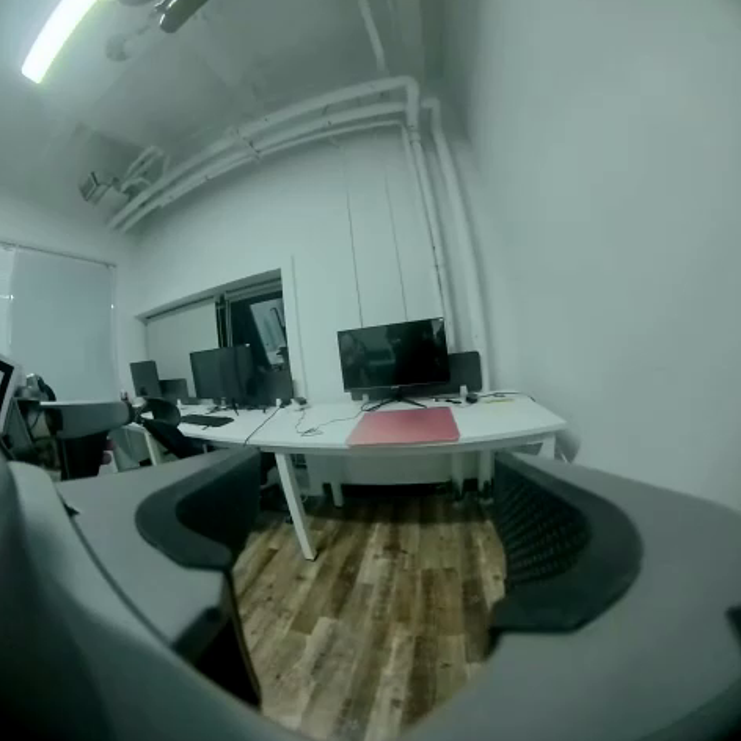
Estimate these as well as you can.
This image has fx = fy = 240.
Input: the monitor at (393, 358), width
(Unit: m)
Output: 0.358 m
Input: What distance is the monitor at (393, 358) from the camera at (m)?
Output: 1.340 m
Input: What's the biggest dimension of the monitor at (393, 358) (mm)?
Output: 609 mm
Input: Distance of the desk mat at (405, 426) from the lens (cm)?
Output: 100.5 cm
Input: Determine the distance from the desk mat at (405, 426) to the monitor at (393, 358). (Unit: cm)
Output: 43.4 cm
